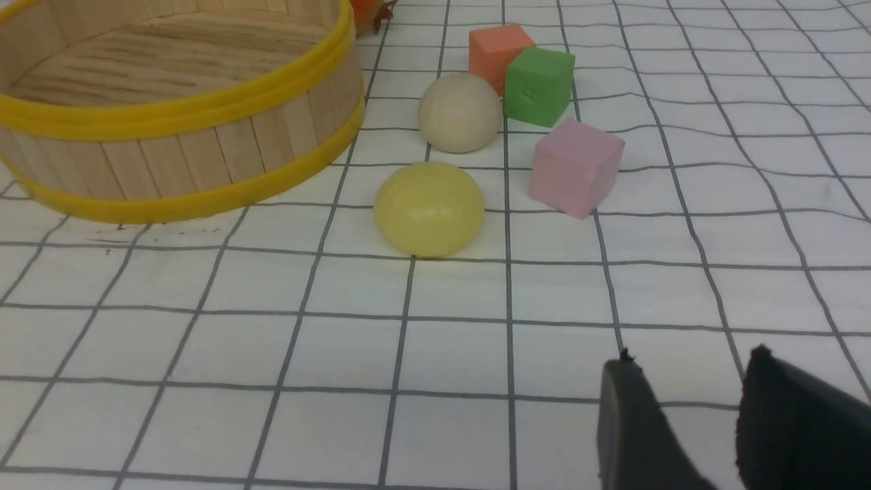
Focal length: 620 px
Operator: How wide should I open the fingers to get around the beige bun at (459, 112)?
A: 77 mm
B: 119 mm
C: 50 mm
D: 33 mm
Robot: C
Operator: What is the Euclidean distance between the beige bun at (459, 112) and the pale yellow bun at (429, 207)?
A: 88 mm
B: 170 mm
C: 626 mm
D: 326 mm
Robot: A
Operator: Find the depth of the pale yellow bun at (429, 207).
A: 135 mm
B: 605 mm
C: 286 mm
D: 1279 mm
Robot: C
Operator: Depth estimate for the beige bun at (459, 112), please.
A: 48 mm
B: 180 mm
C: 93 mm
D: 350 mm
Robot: D
